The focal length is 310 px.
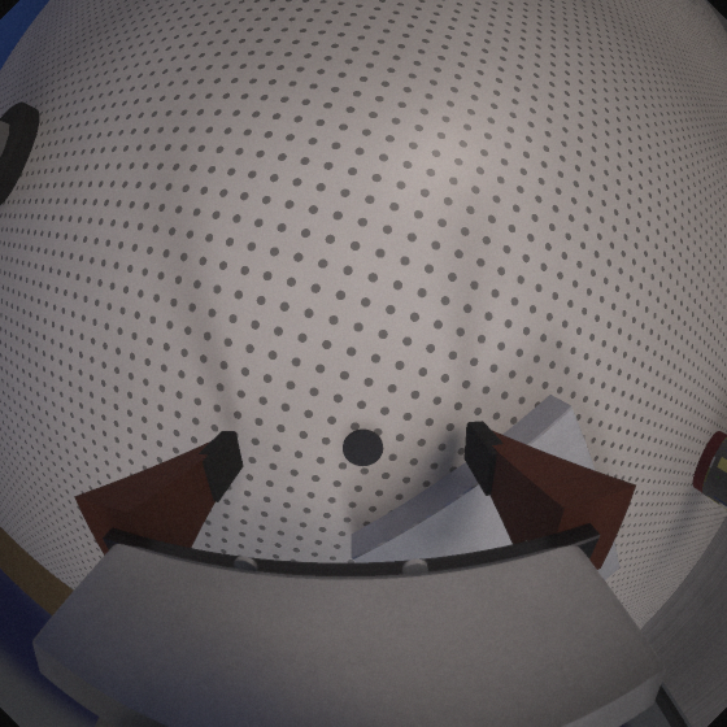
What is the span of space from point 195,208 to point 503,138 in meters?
0.148

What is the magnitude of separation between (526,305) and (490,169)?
0.216 feet

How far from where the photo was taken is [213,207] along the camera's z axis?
0.378 feet

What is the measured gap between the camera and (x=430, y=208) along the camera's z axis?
0.390 ft

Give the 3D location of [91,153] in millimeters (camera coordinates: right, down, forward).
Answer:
(-160, -123, 102)

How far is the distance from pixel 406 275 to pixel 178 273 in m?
0.103

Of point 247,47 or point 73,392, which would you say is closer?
point 247,47

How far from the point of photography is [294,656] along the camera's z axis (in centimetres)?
2.9

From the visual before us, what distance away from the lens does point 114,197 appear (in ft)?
0.360

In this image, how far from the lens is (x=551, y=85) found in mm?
102

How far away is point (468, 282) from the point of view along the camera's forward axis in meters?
0.126

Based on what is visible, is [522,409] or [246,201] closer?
[246,201]

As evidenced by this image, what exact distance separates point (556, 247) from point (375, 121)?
0.103 metres

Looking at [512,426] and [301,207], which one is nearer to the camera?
[301,207]

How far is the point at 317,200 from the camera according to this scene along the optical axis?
117 millimetres

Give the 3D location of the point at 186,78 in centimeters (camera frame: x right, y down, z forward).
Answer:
(-9.6, -15.4, 9.7)

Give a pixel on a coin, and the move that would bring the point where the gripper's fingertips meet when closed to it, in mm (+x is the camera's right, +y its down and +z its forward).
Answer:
(362, 447), offset (5, 2, 9)

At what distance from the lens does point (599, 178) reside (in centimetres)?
11.5
